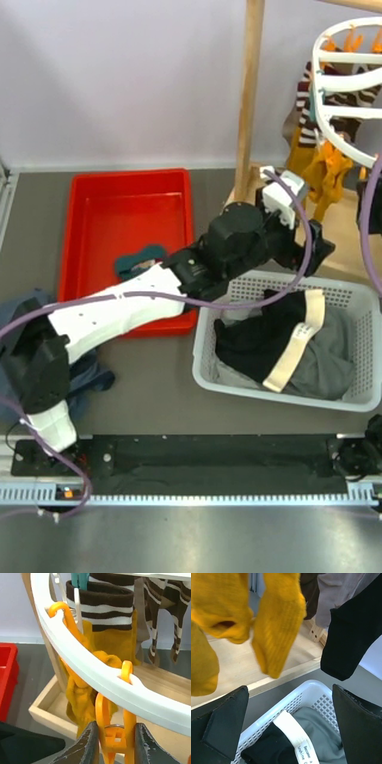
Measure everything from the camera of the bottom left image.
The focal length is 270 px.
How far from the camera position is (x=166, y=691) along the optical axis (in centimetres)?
64.5

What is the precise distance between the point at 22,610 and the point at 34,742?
52.9cm

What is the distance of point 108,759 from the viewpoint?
0.488ft

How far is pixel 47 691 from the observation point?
2.038 ft

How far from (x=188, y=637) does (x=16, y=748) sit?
58.1 centimetres

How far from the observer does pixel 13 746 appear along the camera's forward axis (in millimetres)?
271

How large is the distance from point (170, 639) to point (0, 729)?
57.6 cm

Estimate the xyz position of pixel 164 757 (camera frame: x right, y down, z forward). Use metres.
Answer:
(0.024, 0.032, 0.090)

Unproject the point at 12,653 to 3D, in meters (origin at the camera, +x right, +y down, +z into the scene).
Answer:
(-0.198, -0.035, 0.669)

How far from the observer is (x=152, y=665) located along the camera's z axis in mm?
653

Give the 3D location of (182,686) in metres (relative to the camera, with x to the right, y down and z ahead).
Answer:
(0.211, 0.043, 0.623)

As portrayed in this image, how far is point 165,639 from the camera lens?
73.3 cm

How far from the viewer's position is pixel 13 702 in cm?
67.3

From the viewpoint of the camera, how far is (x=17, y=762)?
0.933 ft

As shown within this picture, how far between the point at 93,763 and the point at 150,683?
1.940 feet

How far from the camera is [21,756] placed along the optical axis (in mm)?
283
